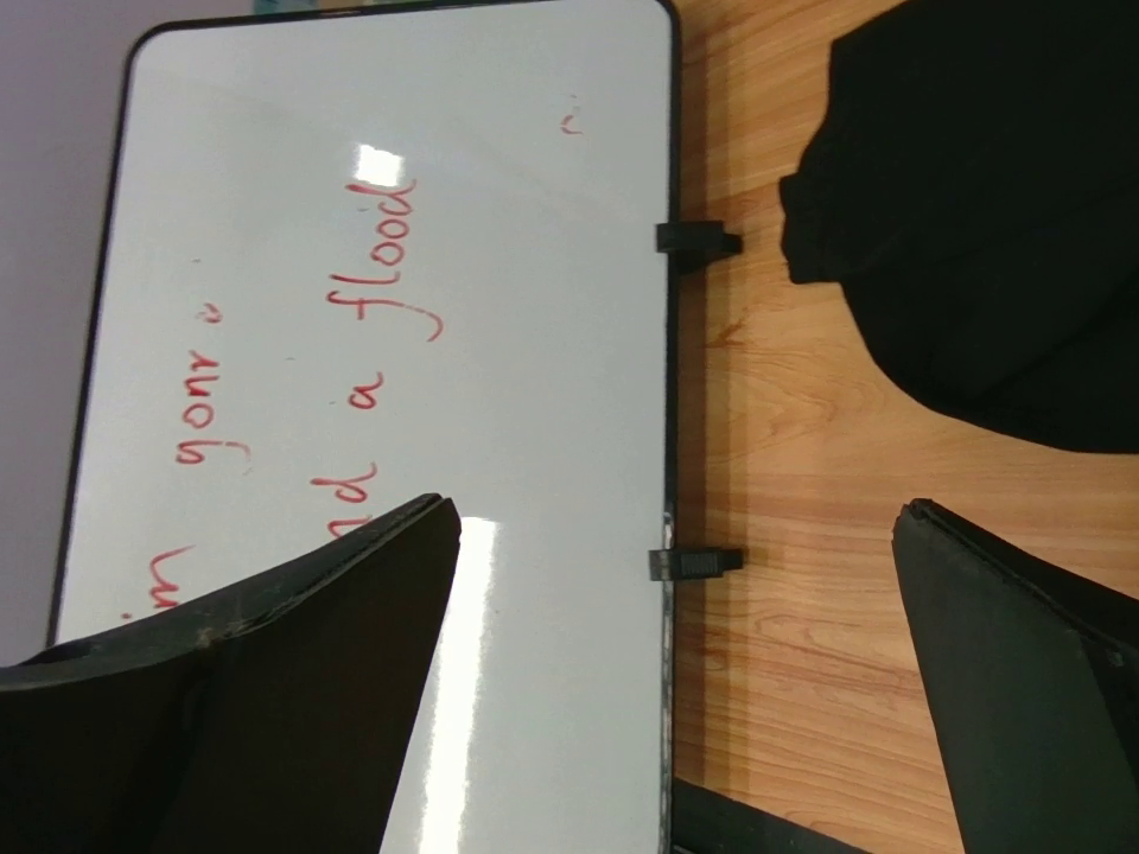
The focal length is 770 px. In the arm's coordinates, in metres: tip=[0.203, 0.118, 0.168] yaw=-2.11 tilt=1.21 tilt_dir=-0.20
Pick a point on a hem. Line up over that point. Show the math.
Hem: pixel (1133, 214)
Going straight down, the gripper lands at: (984, 538)
Offset right in the picture ≈ 0.062 m
Offset up in the picture ≈ 0.091 m
Picture right, in the arm's axes = (cos(yaw), sin(yaw)) = (cos(-2.11), sin(-2.11)) = (-0.513, -0.858)
Picture up, in the arm's axes = (-sin(yaw), cos(yaw)) = (0.858, -0.513)
Move = offset right × picture right + offset up × picture up = 0.062 × (-0.513, -0.858) + 0.091 × (0.858, -0.513) = (0.046, -0.100) m
Goal = tip + move = (0.203, 0.118) + (0.046, -0.100) = (0.249, 0.018) m
Distance to move = √(0.046² + (-0.100)²) = 0.110 m
Lined up already (within 0.02 m)? 0.110 ≥ 0.02, so no
